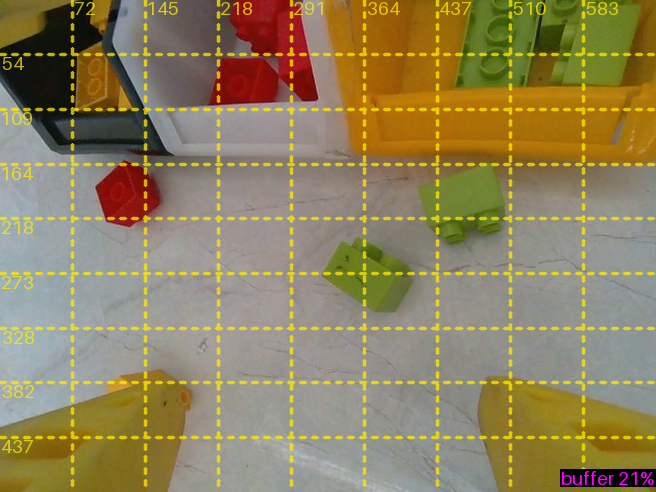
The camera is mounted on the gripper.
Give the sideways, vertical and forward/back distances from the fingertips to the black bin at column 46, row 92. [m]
0.196 m left; 0.046 m up; 0.229 m forward

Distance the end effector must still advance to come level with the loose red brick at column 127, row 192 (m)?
~0.189 m

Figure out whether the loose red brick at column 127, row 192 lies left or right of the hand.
left

